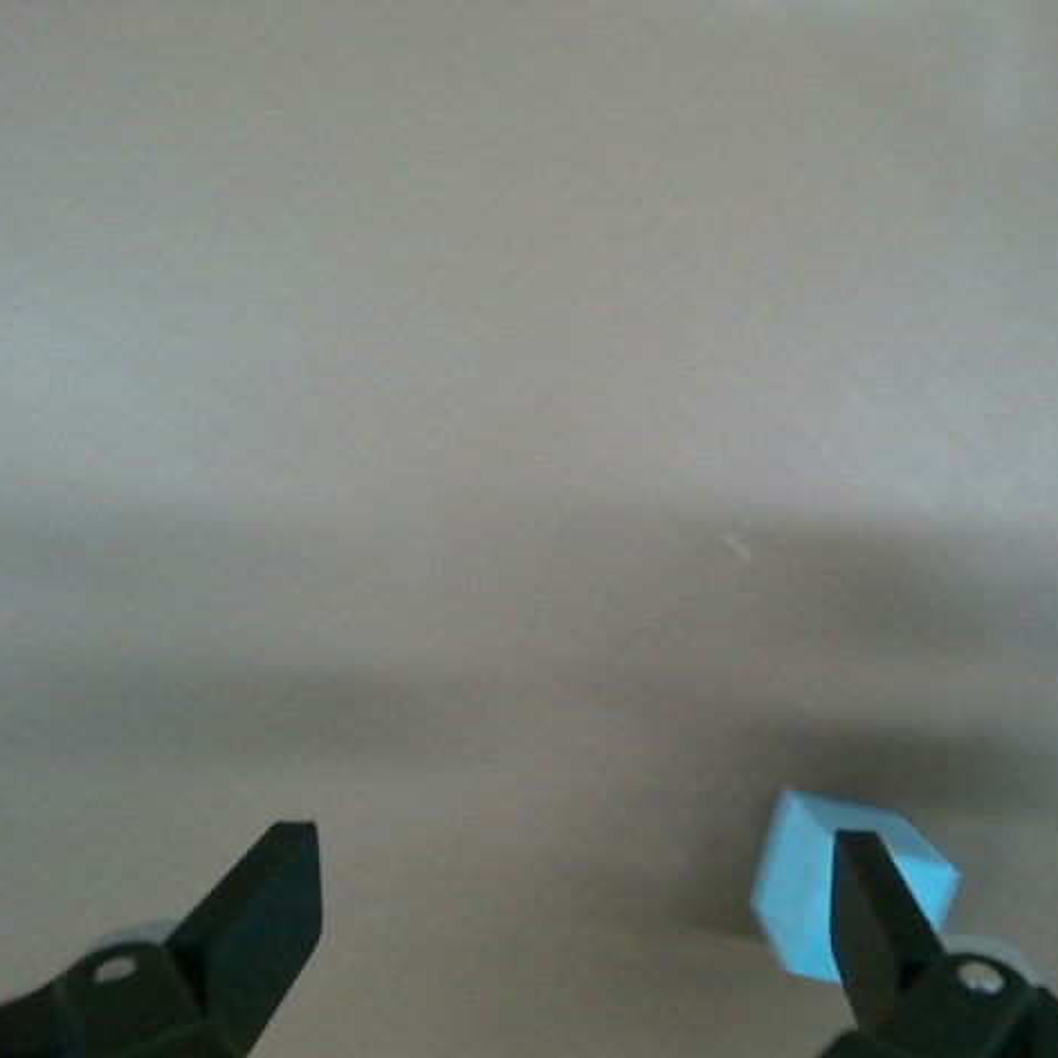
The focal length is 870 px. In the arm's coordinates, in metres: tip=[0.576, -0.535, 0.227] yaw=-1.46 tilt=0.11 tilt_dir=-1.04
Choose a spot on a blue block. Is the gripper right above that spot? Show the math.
Blue block: pixel (791, 886)
Going straight down, the gripper lands at: (558, 666)
Error right in the image: about 0.097 m
Error up in the image: about -0.095 m
Image right, in the arm's axes = (cos(yaw), sin(yaw)) = (cos(-1.46), sin(-1.46)) = (0.111, -0.994)
Image up, in the arm's axes = (-sin(yaw), cos(yaw)) = (0.994, 0.111)
Move = error right * image right + error up * image up = 0.097 * (0.111, -0.994) + (-0.095) * (0.994, 0.111) = (-0.084, -0.107) m
New position = tip + move = (0.576, -0.535) + (-0.084, -0.107) = (0.492, -0.642) m
Distance to move = sqrt((-0.084)^2 + (-0.107)^2) = 0.136 m
Lined up (within 0.02 m)? 0.136 >= 0.02, so no
